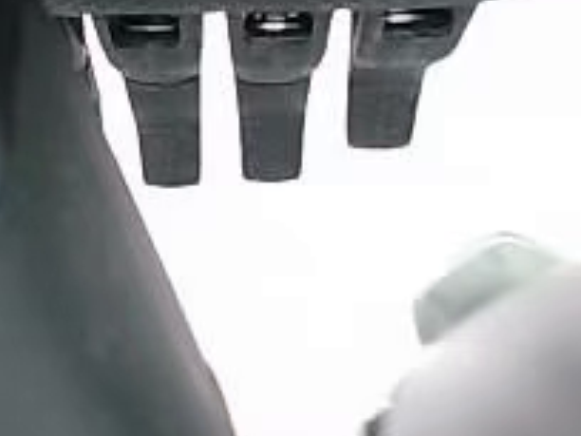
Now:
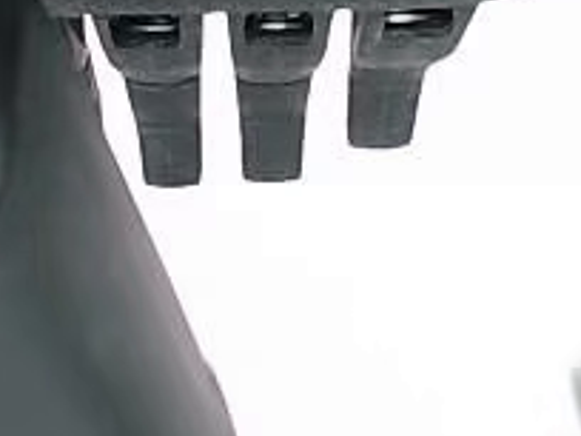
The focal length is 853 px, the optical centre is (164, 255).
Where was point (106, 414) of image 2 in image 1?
on the gripper
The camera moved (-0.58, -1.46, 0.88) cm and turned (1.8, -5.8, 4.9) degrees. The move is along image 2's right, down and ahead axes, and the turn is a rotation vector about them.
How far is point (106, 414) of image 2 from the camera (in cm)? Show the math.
Same point in image 1: it moves with the camera, so can't triangulate
Estimated depth ≈ 6.5 cm
